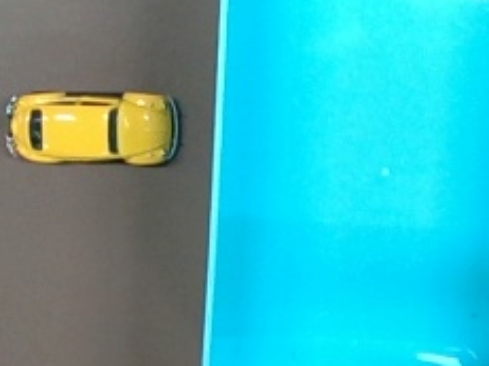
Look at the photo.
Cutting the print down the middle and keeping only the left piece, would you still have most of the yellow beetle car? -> Yes.
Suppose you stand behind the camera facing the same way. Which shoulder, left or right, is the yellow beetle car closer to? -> Left.
